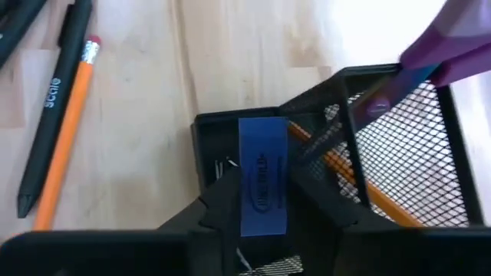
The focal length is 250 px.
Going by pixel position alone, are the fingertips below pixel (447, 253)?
No.

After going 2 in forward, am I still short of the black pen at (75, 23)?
yes

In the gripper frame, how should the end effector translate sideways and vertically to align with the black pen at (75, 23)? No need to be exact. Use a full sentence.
In the end effector's frame, pointing the fingers straight at the black pen at (75, 23) calls for a shift of 12 cm to the left and 7 cm up.

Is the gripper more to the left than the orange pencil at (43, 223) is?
no

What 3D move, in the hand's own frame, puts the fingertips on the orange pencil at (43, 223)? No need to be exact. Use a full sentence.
The fingertips will meet the orange pencil at (43, 223) after a gripper-frame move of 13 cm to the left, 4 cm down and 2 cm forward.

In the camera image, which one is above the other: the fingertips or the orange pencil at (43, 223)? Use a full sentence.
The fingertips appear above the orange pencil at (43, 223) in the camera image.

